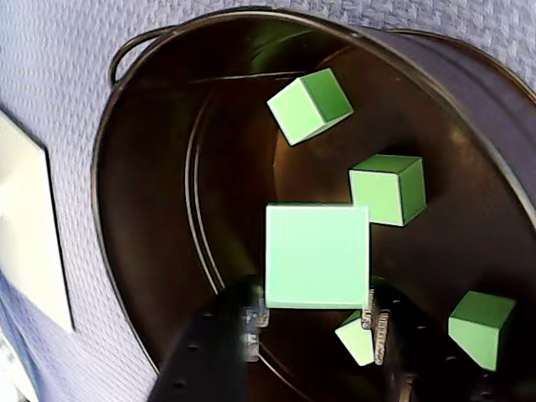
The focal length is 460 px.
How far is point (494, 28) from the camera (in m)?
0.145
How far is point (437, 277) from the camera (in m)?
0.208
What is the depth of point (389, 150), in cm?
19.9
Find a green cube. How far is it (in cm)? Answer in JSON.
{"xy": [386, 182], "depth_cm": 17.4}
